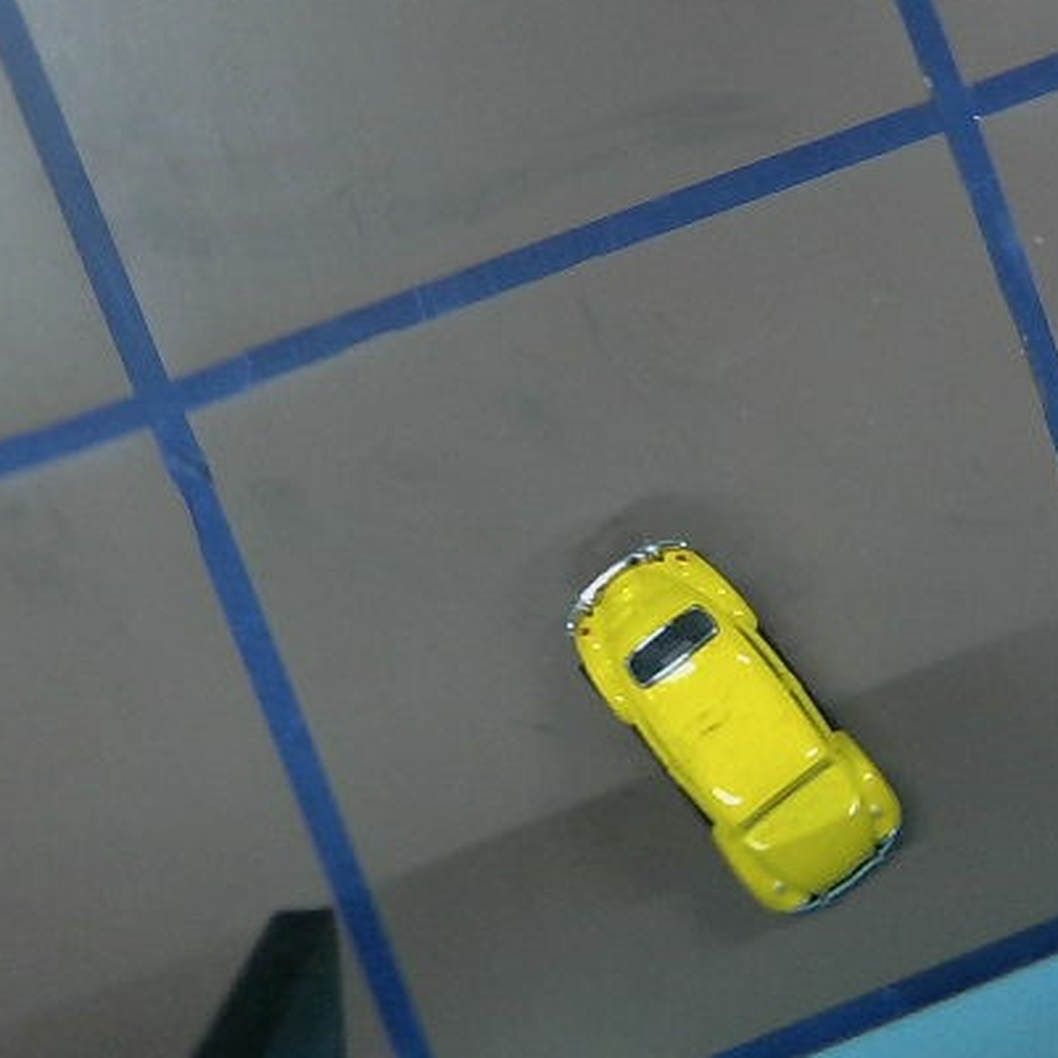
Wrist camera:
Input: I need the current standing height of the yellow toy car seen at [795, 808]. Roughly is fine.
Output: 0.03 meters.
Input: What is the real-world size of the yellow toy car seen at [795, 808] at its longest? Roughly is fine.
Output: 0.11 meters.
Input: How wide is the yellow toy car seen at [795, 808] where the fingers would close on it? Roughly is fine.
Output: 0.04 meters.
